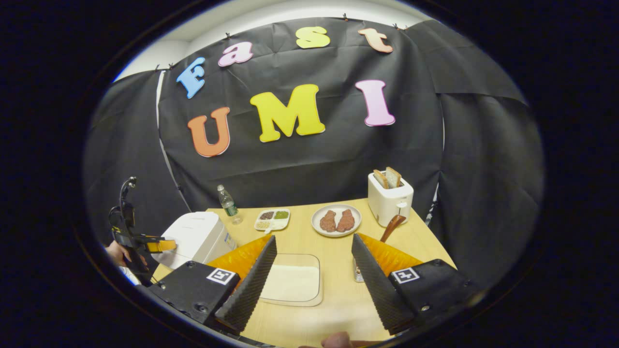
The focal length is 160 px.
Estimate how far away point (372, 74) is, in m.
0.638
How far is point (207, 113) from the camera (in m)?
0.680
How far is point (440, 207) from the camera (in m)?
0.777
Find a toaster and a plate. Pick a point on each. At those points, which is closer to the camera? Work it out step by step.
Toaster: at (390, 202), depth ≈ 46.5 cm
Plate: at (338, 208), depth ≈ 68.6 cm
Comparison: 46.5 < 68.6
Closer: toaster
